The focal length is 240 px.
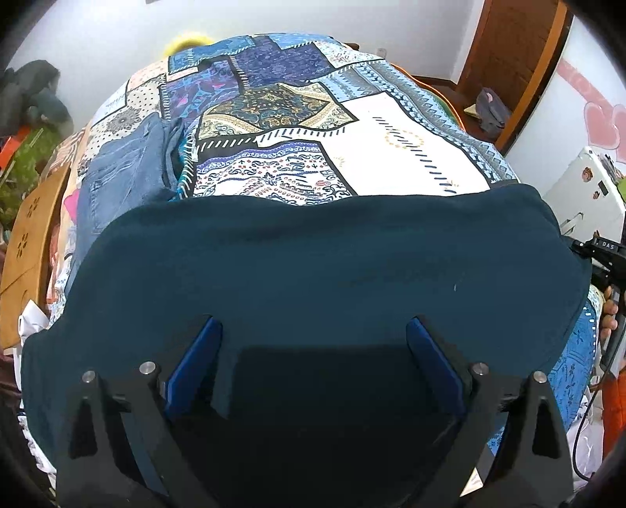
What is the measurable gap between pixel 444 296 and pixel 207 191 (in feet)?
0.785

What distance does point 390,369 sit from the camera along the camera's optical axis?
0.103m

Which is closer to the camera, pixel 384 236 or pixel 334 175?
pixel 384 236

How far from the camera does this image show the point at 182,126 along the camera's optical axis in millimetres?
341

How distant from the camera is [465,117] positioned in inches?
52.43

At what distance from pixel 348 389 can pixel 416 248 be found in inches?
3.57

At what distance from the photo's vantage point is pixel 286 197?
233 mm

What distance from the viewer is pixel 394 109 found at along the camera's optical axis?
0.335 m

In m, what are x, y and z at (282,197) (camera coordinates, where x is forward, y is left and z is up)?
(0.231, 0.031, 0.053)

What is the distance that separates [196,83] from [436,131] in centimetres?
53.7

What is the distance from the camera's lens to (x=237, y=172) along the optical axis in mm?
250

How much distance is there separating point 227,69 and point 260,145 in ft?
1.198

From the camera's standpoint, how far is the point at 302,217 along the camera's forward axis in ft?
0.500

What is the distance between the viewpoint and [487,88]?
1161 millimetres

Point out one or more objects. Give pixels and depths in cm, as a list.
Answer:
- patchwork bedspread (333, 156): 28.8 cm

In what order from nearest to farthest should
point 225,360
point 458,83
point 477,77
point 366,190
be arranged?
point 225,360 → point 366,190 → point 477,77 → point 458,83

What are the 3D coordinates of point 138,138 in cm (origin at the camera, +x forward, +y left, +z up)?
(29.7, 30.2, 19.6)

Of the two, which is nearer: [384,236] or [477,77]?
[384,236]
